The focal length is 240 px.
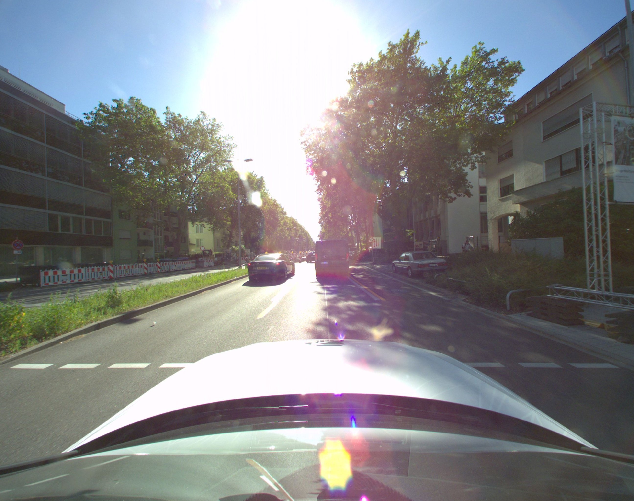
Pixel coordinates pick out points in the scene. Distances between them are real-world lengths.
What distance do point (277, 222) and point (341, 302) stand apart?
53732 millimetres

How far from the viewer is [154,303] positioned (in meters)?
6.76

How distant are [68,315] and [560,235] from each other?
1838cm

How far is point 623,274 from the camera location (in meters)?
6.64

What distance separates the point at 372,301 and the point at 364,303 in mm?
504

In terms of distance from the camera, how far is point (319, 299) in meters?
7.50

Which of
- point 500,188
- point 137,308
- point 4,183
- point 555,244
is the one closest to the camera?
point 137,308

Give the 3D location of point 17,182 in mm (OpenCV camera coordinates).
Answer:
(-27401, -5906, 21365)

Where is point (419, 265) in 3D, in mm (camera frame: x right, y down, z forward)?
(4995, 799, 12051)

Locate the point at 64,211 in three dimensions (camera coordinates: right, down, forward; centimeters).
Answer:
(-2734, -391, 2527)

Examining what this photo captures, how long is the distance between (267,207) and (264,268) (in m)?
40.0

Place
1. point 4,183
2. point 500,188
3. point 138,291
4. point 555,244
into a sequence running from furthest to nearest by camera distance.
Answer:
point 4,183 → point 500,188 → point 555,244 → point 138,291

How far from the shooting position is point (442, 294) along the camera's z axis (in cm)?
829

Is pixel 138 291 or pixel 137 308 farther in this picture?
pixel 138 291

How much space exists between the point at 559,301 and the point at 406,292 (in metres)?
4.24

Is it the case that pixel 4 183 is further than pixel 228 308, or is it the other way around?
pixel 4 183

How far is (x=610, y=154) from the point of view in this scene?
4268 millimetres

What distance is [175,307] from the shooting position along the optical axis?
22.3 feet

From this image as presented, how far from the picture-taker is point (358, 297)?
7.80 meters

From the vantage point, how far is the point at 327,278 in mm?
13000

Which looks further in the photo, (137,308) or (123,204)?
(123,204)

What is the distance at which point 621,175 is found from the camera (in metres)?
4.28

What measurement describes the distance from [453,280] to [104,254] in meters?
39.3
